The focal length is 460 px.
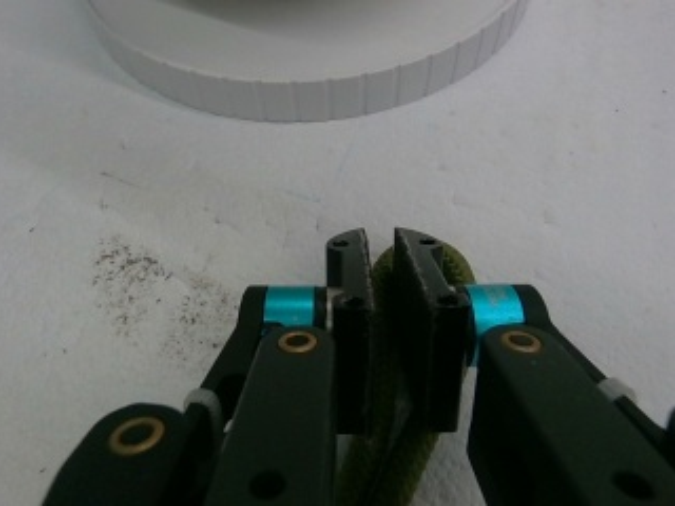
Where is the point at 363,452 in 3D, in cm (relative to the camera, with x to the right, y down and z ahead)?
(0.4, 3.4, 7.8)

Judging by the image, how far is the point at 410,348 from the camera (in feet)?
0.27

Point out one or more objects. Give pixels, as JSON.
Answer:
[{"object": "olive green cord", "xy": [456, 262]}]

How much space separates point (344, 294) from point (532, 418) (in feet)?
0.11

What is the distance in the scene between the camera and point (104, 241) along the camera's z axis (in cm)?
12.0

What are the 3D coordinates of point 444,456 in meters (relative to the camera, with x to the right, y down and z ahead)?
(0.019, 0.037, 0.083)

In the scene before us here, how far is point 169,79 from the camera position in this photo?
0.454ft

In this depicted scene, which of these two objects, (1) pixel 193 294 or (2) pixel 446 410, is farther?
(1) pixel 193 294

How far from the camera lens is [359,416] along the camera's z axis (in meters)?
0.08

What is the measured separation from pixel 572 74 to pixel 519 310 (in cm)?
10.5

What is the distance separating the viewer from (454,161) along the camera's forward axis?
0.13m

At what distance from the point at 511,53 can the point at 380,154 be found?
0.200 feet

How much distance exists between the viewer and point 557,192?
0.12 meters

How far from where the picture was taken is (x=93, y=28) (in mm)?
153

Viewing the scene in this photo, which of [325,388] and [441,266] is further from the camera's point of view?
[441,266]

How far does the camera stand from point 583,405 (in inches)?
2.15

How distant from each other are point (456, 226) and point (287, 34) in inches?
3.00

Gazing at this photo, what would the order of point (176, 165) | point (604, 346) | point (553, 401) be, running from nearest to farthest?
point (553, 401)
point (604, 346)
point (176, 165)
